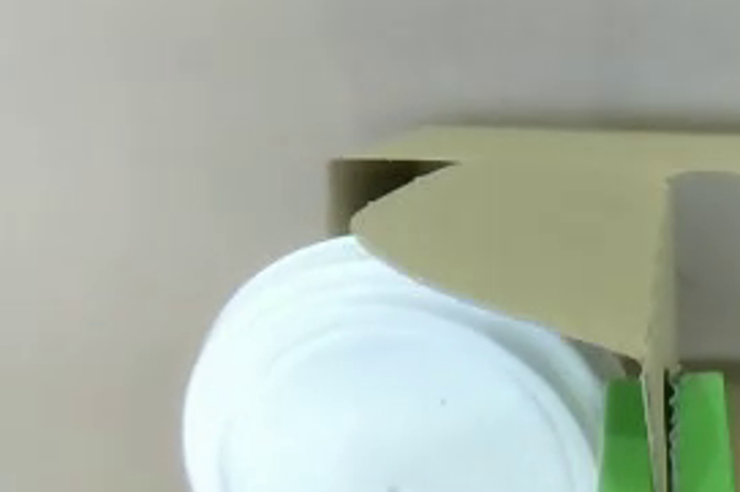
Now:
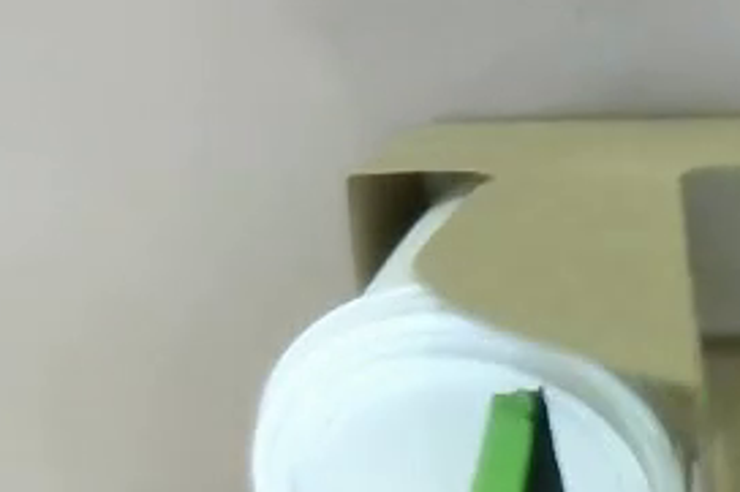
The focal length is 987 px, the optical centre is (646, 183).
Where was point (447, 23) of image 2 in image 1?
[578, 4]
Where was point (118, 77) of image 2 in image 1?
[255, 24]
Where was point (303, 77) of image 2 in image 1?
[439, 40]
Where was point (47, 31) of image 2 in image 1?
out of view
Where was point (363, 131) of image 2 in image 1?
[490, 94]
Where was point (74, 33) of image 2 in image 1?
out of view
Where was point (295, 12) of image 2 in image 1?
out of view
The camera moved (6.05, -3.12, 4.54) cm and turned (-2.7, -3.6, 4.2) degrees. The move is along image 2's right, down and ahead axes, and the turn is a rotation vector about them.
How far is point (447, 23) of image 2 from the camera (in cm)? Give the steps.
Match in image 1: (578, 4)
Lens distortion: small
Corrected for the turn = (578, 4) rotated by (2.7, 3.6, -4.2) degrees = (625, -41)
Disparity in x = 625 − 447 = 178 px
Pixels from centre = 625 − 646 = -21 px
Depth = (focal length × move right − pixels from centre × move ahead) / disparity = (987 × 6.05 − (-21) × 4.54) / 178 = (5971.35 − (-95.34)) / 178 = 6066.69 / 178 = 34.1 cm
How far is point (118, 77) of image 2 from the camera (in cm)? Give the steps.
Match in image 1: (255, 24)
Lens distortion: too large to triangulate
Depth by eye ≈ 33.7 cm
